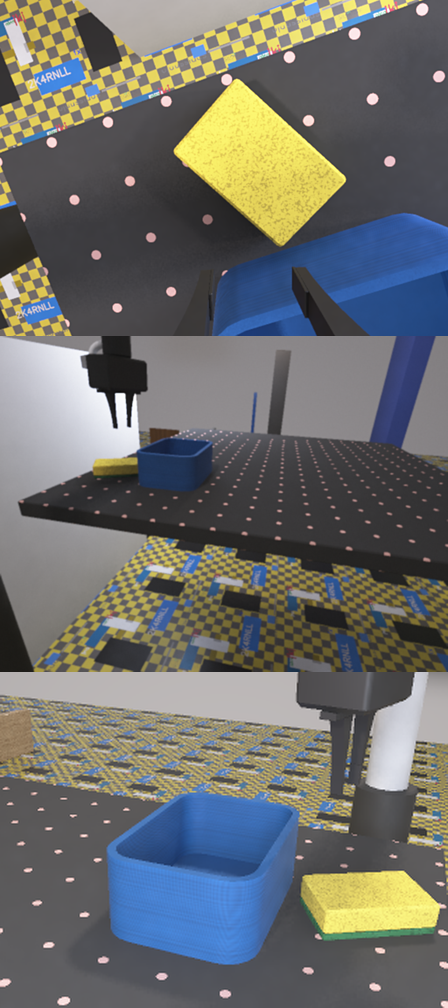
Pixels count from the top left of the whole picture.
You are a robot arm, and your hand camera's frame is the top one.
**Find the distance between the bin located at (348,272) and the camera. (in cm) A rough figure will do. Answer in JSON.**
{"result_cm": 16}

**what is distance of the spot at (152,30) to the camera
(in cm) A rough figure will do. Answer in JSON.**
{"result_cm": 75}

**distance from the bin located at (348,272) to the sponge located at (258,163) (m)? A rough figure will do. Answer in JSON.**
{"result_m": 0.08}

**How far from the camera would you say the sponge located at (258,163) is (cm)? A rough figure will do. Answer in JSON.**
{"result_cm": 19}

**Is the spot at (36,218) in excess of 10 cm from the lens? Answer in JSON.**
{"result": true}

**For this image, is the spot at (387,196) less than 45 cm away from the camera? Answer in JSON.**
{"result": true}

